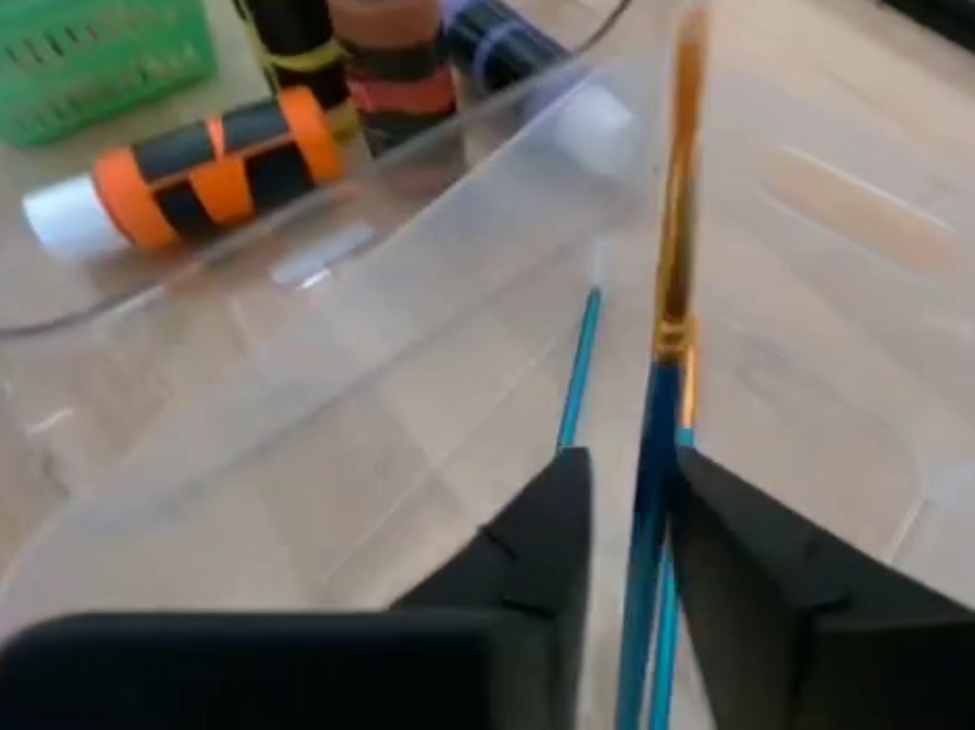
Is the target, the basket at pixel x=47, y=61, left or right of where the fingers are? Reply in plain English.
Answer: The basket at pixel x=47, y=61 is positioned to the gripper's left.
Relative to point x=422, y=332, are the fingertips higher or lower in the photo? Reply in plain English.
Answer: In the photo, the fingertips appear lower than point x=422, y=332.
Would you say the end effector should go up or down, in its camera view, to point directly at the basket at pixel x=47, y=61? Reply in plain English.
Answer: To face the basket at pixel x=47, y=61 head-on, the arm should shift in its camera frame up.
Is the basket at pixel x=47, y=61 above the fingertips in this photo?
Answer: Yes.
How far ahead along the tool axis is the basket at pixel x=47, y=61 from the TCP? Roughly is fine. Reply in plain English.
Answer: Along the gripper's pointing direction, the basket at pixel x=47, y=61 lies ahead of the fingertips by 183 millimetres.
